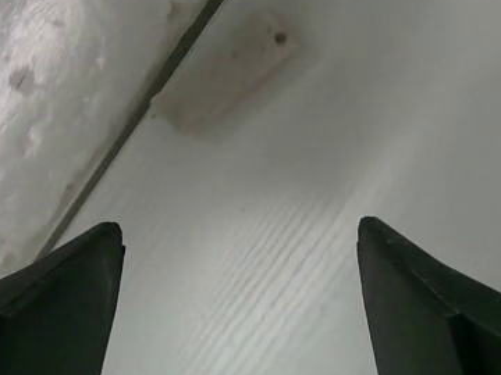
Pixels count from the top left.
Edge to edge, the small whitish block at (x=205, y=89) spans 2.0 cm.
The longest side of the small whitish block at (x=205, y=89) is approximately 5.5 cm.
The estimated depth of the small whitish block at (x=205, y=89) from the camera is 20.7 cm.
